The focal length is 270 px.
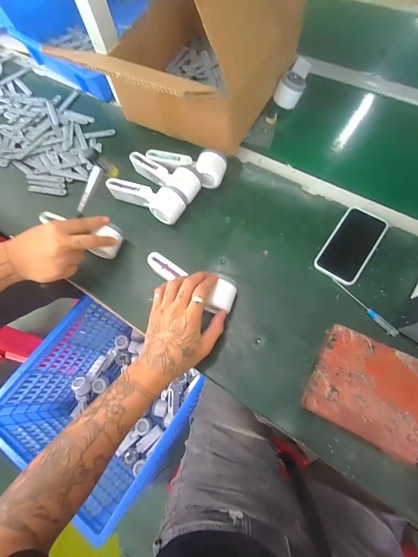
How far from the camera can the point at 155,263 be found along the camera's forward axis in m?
0.478

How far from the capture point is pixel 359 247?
484mm

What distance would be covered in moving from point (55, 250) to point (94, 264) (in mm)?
107

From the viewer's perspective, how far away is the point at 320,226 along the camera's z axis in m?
0.513

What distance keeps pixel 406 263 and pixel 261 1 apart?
50.3cm

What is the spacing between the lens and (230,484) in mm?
502

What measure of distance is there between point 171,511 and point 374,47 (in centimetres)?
133.3

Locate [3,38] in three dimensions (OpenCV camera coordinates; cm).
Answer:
(-63.1, -73.6, 83.7)

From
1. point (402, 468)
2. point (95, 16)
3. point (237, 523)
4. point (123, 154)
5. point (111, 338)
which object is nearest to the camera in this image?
point (402, 468)

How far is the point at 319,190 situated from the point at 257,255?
0.607 ft

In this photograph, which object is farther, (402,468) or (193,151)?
(193,151)

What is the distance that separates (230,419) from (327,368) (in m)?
0.273

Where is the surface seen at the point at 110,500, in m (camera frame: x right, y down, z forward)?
(-0.280, 0.633, 0.777)

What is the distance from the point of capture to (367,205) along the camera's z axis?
0.519 meters

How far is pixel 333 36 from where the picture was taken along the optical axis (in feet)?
2.950

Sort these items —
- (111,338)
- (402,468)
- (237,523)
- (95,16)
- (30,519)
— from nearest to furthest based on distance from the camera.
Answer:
(30,519) < (402,468) < (237,523) < (95,16) < (111,338)

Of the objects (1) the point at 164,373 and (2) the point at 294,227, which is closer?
(1) the point at 164,373

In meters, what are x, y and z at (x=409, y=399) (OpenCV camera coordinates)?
(0.273, 0.165, 0.372)

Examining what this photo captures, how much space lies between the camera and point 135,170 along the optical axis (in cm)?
59.3

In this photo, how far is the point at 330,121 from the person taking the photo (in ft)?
2.284

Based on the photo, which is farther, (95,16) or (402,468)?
(95,16)

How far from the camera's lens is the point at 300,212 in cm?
52.6

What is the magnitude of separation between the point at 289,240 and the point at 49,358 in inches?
32.41
